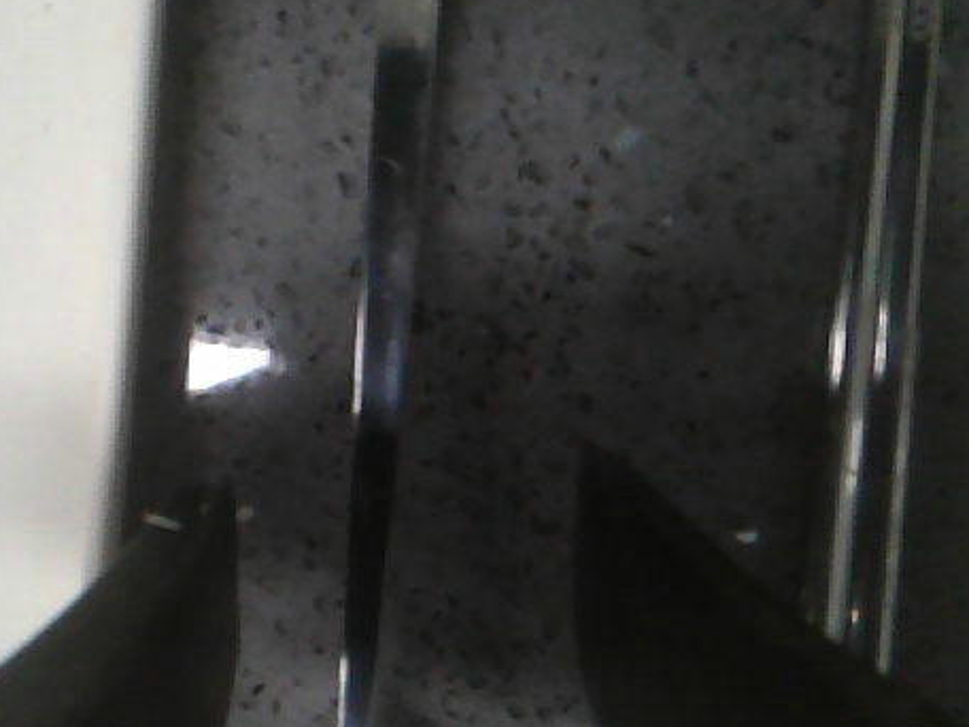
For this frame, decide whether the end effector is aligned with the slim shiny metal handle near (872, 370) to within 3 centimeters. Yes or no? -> no
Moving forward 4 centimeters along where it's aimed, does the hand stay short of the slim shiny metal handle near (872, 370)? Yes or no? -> no
